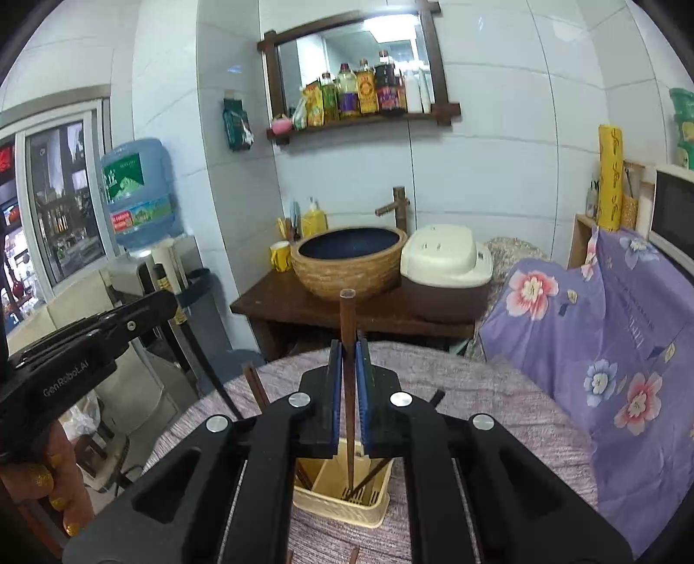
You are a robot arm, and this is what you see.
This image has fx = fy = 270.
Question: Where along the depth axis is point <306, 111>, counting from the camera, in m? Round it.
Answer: 0.86 m

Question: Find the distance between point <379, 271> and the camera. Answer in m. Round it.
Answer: 0.74 m

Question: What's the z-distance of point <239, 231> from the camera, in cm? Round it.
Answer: 93 cm

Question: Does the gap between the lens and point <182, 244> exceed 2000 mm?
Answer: no

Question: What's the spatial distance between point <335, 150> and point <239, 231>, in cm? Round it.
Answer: 50 cm

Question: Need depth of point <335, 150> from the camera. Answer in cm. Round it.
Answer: 99 cm

